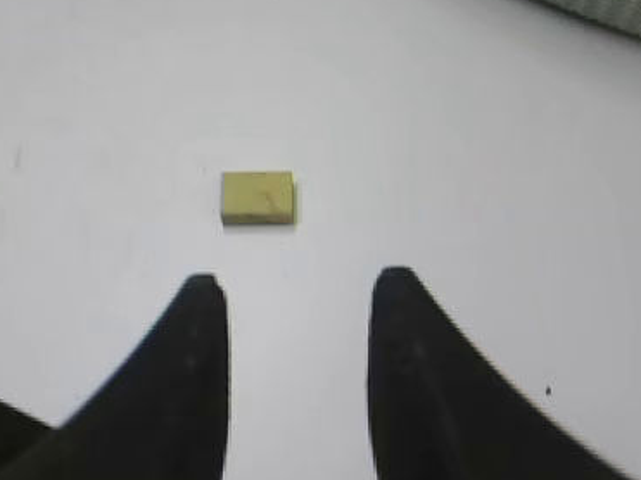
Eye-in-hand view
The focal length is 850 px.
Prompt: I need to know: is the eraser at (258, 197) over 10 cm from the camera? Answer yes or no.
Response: yes

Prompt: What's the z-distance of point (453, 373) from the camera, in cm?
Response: Close to 9.2 cm.

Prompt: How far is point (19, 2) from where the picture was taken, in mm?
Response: The camera is 409 mm from point (19, 2).

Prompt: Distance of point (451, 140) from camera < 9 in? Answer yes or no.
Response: no

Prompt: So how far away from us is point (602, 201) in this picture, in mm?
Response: Estimated at 366 mm.

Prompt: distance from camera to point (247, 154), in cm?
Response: Around 37.5 cm.

